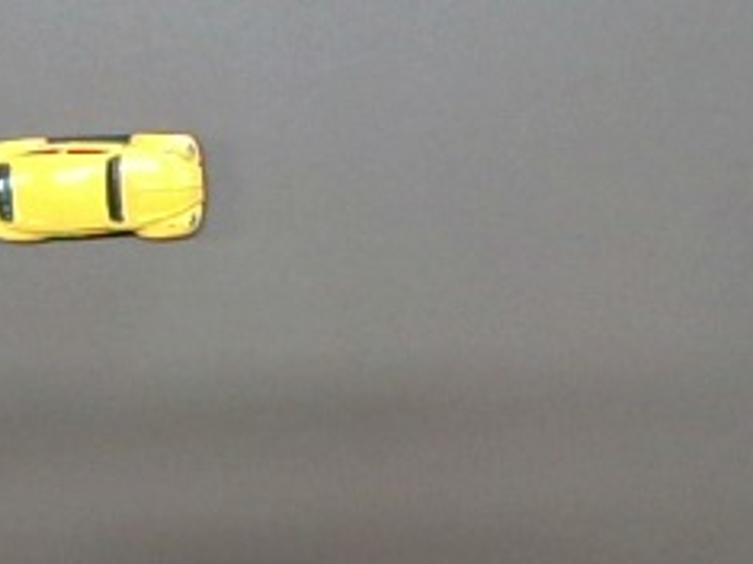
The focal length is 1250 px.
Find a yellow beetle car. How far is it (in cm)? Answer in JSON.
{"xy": [88, 190], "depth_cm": 55.2}
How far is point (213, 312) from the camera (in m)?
0.593
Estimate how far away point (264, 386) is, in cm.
60.0
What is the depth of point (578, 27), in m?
0.568
